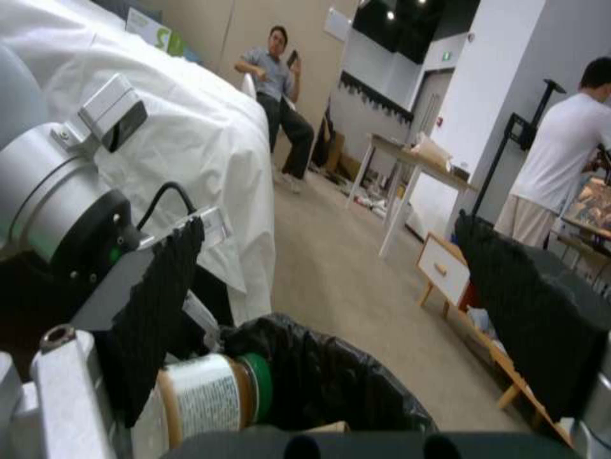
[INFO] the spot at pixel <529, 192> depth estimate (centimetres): 222
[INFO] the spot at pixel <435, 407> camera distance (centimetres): 123
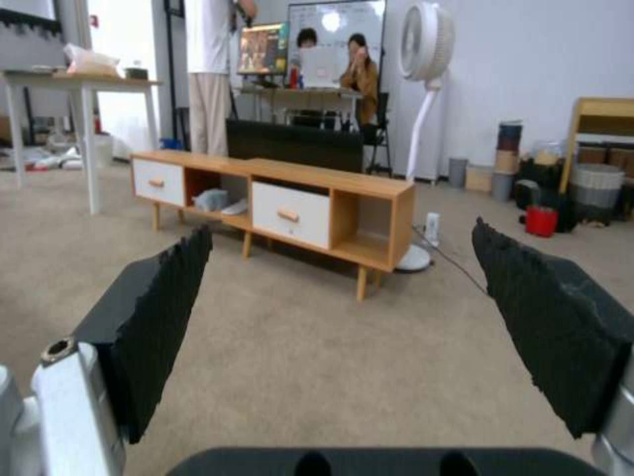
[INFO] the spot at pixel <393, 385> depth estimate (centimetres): 101
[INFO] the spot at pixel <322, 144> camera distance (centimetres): 177
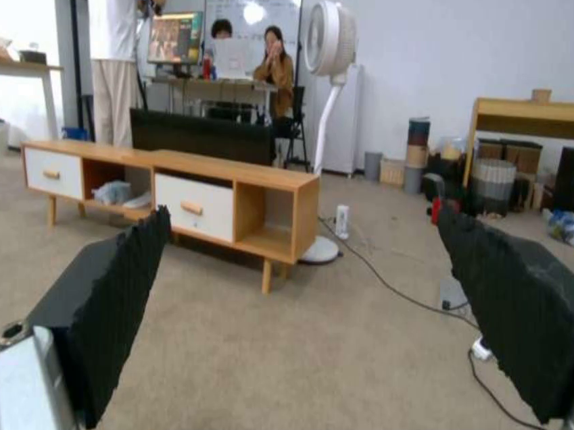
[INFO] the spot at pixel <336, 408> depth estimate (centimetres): 93
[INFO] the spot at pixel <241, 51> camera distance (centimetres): 274
